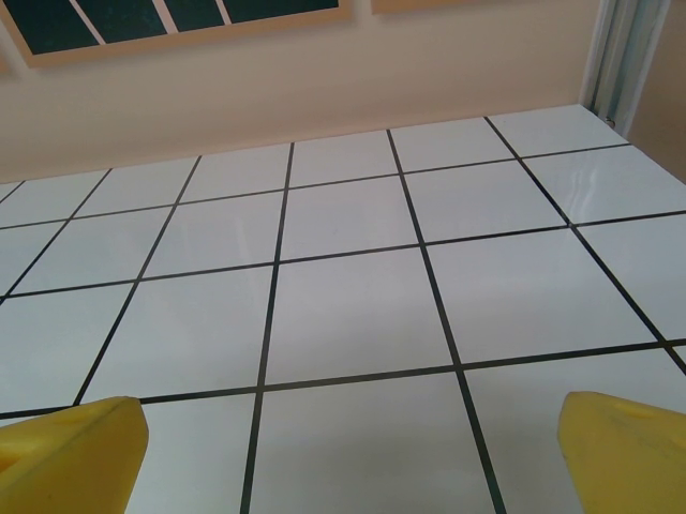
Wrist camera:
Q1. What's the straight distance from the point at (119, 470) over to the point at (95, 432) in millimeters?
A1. 13 millimetres

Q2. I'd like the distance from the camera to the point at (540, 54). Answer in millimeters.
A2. 434 millimetres

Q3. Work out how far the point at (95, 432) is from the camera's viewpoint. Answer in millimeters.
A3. 77 millimetres

